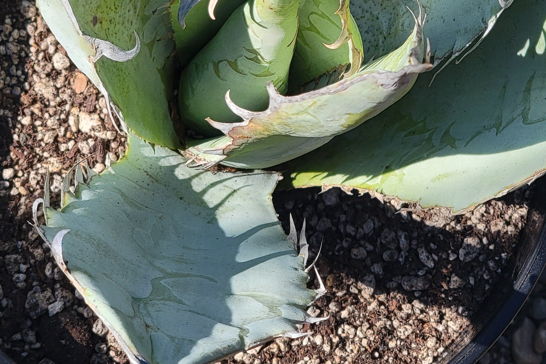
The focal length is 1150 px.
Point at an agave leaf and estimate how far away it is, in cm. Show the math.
Pixel: (180, 262)
Endpoints: (43, 205), (302, 322)
Apparent size = √((302 − 43)² + (322 − 205)²) = 284 px
Physical size ≈ 10.9 cm
Distance = focal length × physical size ÷ apparent size = 1150 × 10.9 ÷ 284 = 44.1 cm
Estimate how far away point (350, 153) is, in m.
0.503
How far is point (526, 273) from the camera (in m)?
0.566
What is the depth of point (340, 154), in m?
0.507
